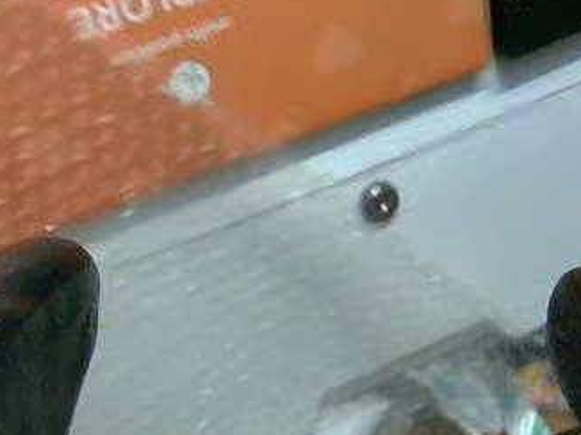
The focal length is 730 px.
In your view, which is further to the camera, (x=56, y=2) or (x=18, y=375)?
(x=56, y=2)

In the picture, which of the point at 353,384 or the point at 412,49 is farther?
the point at 353,384

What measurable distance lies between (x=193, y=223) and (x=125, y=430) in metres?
0.116

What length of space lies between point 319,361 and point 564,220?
0.539 ft

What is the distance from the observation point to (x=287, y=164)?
13.13 inches

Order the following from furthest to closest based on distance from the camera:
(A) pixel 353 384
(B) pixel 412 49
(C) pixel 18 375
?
(A) pixel 353 384
(B) pixel 412 49
(C) pixel 18 375

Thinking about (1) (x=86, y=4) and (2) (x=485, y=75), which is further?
(2) (x=485, y=75)

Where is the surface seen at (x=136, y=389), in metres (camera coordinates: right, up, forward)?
(-0.075, -0.084, 0.349)

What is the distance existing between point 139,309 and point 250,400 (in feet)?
0.284

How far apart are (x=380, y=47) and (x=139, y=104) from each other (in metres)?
0.111

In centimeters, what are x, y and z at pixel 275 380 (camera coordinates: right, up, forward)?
(-0.8, -8.6, 38.0)

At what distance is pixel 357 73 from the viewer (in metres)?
0.328

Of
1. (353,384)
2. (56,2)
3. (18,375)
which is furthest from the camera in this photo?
(353,384)

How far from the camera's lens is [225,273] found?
0.341m

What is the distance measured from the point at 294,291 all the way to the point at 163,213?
3.26 inches

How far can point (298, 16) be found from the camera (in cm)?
30.6

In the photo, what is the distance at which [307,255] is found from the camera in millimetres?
356

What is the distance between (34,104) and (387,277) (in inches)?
7.77

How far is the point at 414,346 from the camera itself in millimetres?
408

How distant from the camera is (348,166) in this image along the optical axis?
347 millimetres

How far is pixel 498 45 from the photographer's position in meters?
0.349

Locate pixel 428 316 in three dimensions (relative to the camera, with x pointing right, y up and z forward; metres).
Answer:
(0.077, -0.056, 0.403)

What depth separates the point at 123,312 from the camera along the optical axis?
1.080ft
